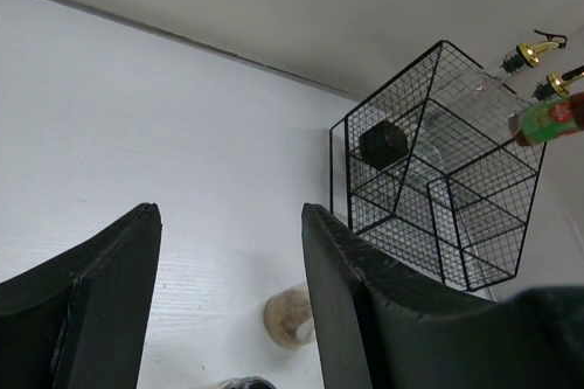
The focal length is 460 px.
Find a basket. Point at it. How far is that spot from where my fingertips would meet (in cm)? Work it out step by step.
Where the fingertips would meet: at (230, 211), depth ≈ 14.9 cm
Basket: at (446, 208), depth ≈ 85.2 cm
Ahead = object depth - fingertip depth = 85.2 - 14.9 = 70.3 cm
Right of the fingertips ≈ 37.6 cm
Down from the fingertips ≈ 7.1 cm
Distance = √(ahead² + right² + down²) = √(70.3² + 37.6² + 7.1²) = 80.0 cm
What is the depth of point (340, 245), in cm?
10.2
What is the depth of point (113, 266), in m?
0.097
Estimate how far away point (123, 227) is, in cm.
11.7
